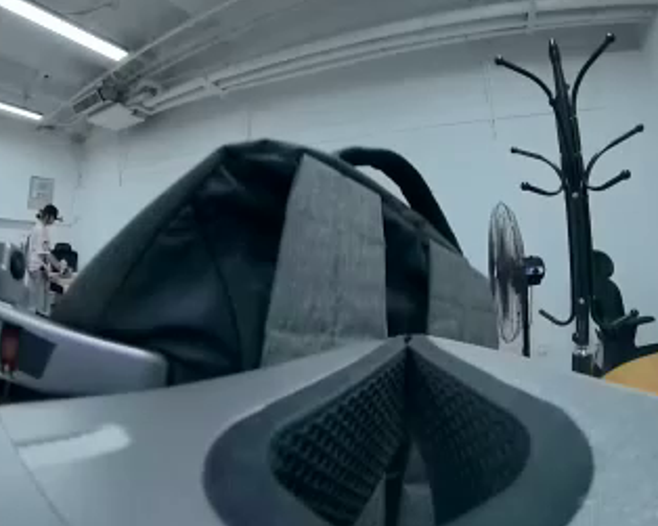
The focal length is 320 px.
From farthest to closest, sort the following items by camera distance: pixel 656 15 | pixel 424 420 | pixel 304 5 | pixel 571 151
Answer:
pixel 304 5
pixel 656 15
pixel 571 151
pixel 424 420

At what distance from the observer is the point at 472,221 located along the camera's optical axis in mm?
1983

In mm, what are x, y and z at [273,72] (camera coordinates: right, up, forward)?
(-499, 1458, 2226)

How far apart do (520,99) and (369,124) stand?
1164 mm

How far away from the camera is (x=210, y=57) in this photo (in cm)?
263.2

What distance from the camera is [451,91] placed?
1.946 meters

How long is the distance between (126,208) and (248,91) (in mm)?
2217

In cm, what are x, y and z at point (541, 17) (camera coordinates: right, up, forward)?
(125.3, 147.6, 125.2)

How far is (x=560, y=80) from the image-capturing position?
49.8 centimetres

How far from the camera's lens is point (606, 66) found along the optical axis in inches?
53.00

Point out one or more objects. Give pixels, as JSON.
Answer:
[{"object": "coat rack", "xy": [566, 185]}]

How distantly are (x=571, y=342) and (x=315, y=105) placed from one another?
8.782 ft

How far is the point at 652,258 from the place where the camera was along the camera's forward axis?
52.41 inches

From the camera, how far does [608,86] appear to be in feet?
4.485

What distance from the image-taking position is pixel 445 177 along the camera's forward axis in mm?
2044

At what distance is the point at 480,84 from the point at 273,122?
181.7 cm

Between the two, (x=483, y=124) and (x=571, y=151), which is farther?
(x=483, y=124)

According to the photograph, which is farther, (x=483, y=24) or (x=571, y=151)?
(x=483, y=24)
